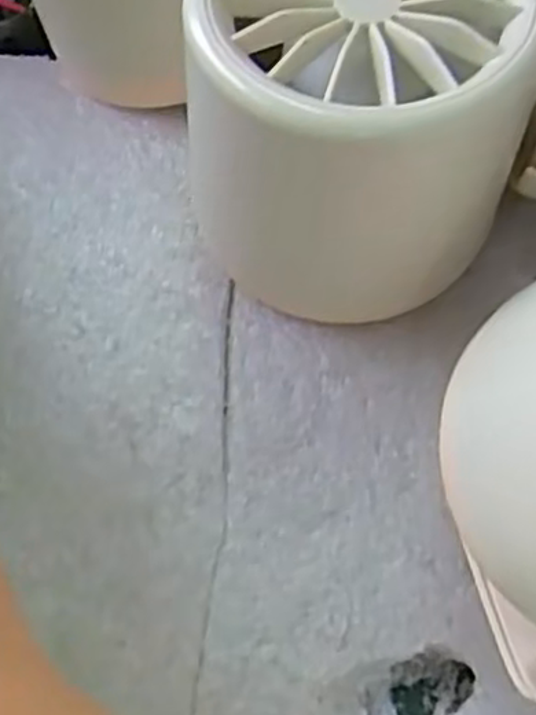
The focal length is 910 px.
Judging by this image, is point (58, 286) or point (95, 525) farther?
point (58, 286)

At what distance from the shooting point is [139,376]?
16.4 centimetres

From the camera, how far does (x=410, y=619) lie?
0.147m

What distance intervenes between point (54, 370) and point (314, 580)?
6.0 centimetres

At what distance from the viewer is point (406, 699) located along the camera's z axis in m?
0.151

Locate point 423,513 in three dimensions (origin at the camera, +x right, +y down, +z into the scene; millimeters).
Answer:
(26, 26, 155)

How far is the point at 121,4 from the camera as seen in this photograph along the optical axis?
0.626 feet

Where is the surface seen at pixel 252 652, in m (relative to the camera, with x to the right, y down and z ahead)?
(-0.003, 0.046, 0.145)

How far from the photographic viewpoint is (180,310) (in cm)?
17.0

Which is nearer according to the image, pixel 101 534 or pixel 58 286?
pixel 101 534

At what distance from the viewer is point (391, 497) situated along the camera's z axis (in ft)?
0.511

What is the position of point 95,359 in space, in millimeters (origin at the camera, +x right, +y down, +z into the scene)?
(-32, 0, 166)

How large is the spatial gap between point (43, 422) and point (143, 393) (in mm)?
19

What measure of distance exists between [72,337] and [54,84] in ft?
0.219

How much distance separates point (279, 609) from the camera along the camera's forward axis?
0.484ft

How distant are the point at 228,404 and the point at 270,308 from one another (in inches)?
0.81

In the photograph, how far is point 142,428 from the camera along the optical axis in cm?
16.0

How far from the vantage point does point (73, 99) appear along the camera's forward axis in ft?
0.643

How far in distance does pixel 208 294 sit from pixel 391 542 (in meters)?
0.056

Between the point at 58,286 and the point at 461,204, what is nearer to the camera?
the point at 461,204
